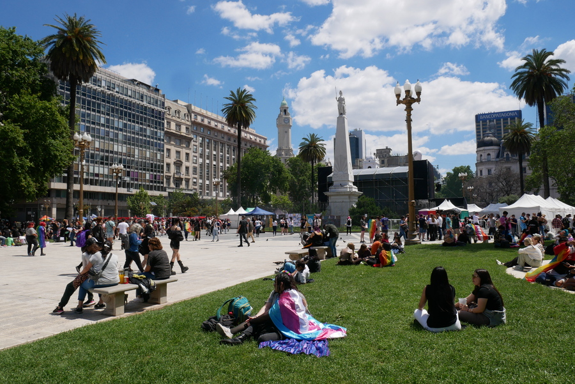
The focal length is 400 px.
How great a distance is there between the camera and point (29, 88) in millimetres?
30812

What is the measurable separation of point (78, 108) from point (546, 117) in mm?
78950

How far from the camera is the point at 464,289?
808cm

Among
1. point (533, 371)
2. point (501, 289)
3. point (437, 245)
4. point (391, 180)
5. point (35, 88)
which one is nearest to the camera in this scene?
point (533, 371)

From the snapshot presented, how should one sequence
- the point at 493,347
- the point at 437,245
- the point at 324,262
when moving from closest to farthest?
the point at 493,347, the point at 324,262, the point at 437,245

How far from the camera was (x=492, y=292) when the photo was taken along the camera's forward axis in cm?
575

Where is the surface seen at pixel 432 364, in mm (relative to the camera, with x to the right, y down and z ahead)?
(1581, 1877, 4367)

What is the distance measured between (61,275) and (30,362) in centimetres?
834

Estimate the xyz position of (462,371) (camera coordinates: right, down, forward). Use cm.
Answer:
(180, 185, 414)

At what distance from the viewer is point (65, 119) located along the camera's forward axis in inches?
1272

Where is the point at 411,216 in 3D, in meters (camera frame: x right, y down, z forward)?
(6.19, 1.21, 19.98)

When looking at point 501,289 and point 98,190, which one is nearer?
point 501,289

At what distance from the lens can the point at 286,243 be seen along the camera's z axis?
25812mm

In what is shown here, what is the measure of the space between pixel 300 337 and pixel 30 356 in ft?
10.8

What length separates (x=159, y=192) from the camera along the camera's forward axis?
255 ft

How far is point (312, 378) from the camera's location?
4.11 metres

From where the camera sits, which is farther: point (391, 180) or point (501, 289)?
point (391, 180)

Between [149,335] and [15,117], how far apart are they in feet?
94.2

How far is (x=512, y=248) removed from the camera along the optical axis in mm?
16875

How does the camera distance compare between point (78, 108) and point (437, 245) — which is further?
point (78, 108)

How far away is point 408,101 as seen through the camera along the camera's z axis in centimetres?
1919

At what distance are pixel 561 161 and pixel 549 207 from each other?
378 centimetres

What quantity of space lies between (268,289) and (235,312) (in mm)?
2888
